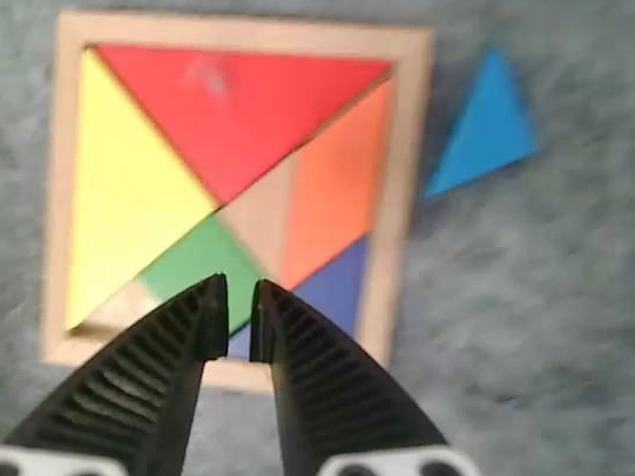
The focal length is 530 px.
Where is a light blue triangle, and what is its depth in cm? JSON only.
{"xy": [482, 122], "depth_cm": 16.2}
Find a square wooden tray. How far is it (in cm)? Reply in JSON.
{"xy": [237, 33], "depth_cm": 16.8}
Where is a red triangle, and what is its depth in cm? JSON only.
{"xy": [237, 109], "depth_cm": 17.1}
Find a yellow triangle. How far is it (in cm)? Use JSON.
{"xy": [125, 192], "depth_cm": 18.3}
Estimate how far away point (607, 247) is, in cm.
16.8
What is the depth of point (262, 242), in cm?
17.6
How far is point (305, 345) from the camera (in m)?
0.105
